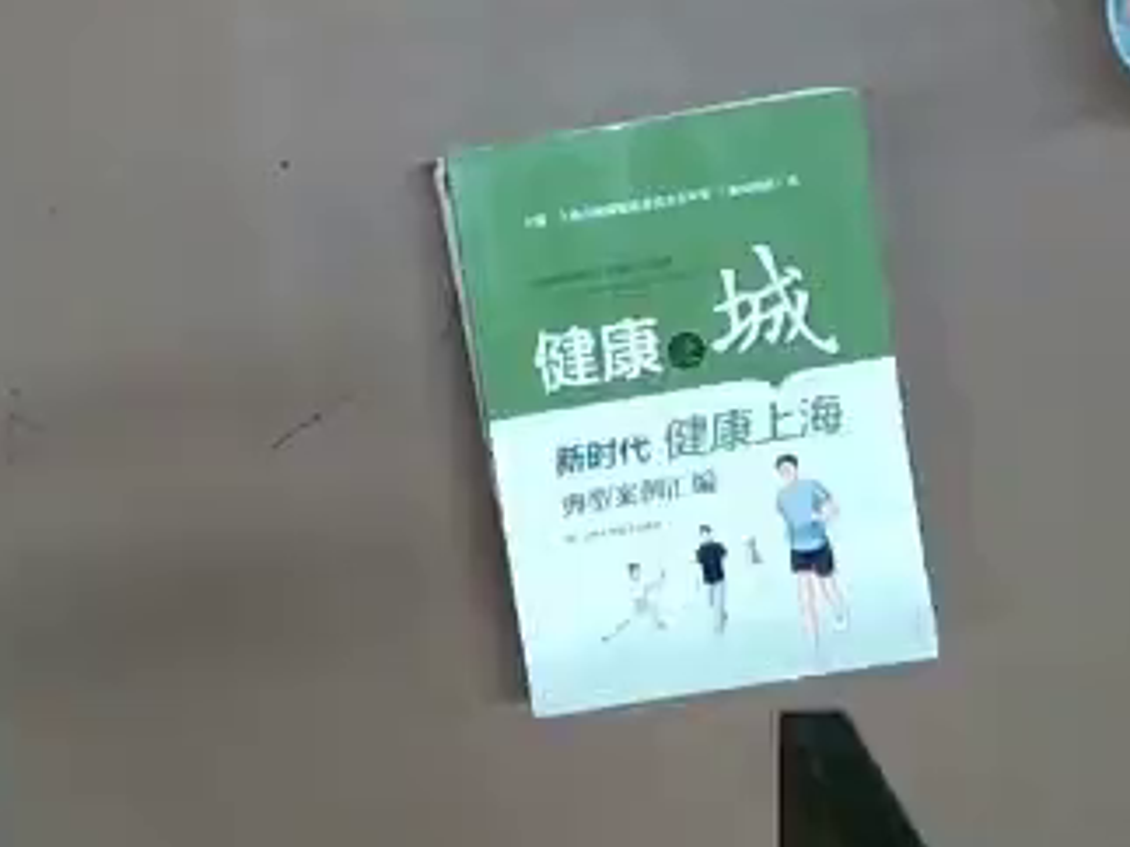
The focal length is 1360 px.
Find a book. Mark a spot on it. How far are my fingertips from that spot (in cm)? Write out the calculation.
Where the fingertips would meet: at (392, 722), depth ≈ 15.6 cm
Book: at (666, 278), depth ≈ 55.9 cm
Ahead = object depth - fingertip depth = 55.9 - 15.6 = 40.3 cm
Right of the fingertips ≈ 9.1 cm
Down from the fingertips ≈ -4.2 cm
Straight-line distance = sqrt(ahead^2 + right^2 + down^2) = sqrt(40.3^2 + 9.1^2 + (-4.2)^2) = 41.5 cm
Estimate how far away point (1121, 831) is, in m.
0.614
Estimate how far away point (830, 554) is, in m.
0.566
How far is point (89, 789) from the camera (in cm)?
59.7
